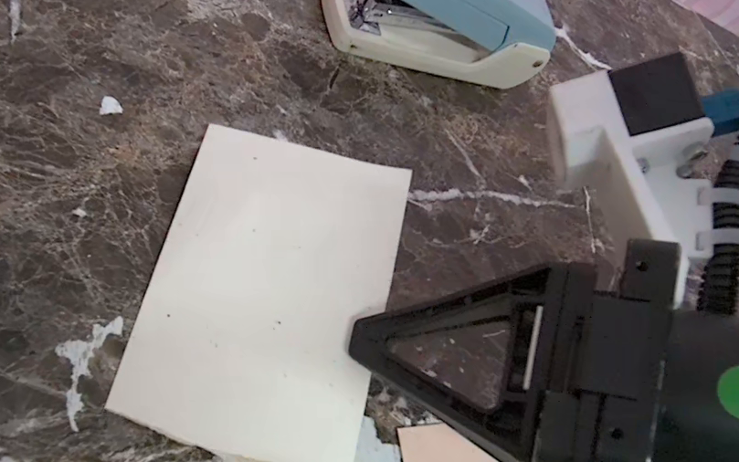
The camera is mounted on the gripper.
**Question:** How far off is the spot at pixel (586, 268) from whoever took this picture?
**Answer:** 21.8 cm

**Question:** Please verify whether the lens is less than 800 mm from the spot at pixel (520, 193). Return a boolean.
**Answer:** true

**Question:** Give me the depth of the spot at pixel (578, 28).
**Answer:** 56.1 cm

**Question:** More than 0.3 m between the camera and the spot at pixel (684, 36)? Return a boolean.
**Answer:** true

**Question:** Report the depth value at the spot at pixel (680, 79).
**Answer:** 24.3 cm

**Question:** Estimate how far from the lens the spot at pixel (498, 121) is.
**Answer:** 43.2 cm

